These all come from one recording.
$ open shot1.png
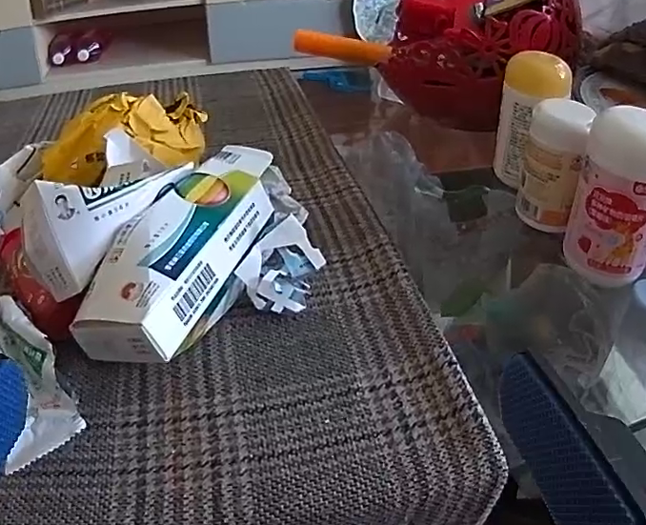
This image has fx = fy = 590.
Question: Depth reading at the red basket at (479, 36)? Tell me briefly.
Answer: Roughly 429 mm from the viewpoint.

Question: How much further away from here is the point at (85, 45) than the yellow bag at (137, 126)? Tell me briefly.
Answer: 1216 mm, approximately.

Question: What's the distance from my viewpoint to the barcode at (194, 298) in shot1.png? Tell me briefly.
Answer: Roughly 272 mm from the viewpoint.

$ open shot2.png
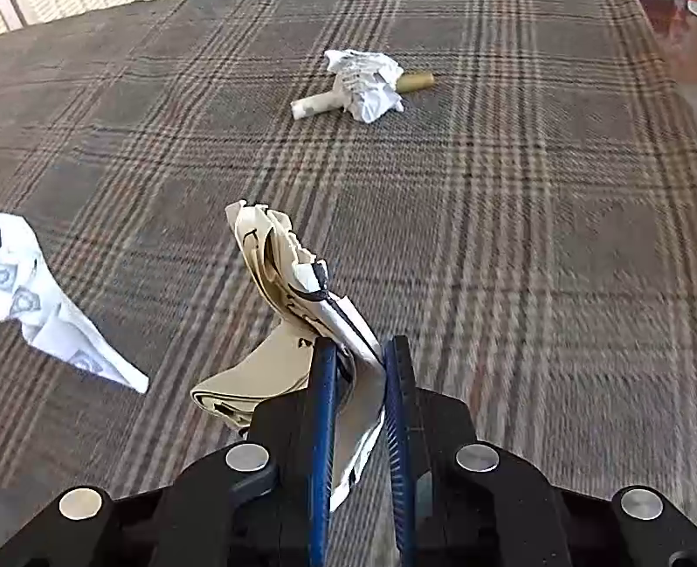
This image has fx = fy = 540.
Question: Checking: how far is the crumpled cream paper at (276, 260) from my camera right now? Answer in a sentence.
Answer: Its depth is about 132 mm.

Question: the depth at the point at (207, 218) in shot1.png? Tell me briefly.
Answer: Approximately 302 mm.

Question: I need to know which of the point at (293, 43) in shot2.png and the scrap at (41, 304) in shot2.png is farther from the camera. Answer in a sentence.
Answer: The more distant is the point at (293, 43) in shot2.png.

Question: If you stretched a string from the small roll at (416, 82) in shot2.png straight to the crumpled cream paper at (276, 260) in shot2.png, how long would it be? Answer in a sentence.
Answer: I'd say 264 mm.

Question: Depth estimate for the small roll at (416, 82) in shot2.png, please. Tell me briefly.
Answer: Approximately 351 mm.

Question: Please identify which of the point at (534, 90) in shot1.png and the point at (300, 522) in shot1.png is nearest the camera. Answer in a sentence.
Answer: The point at (300, 522) in shot1.png is in front.

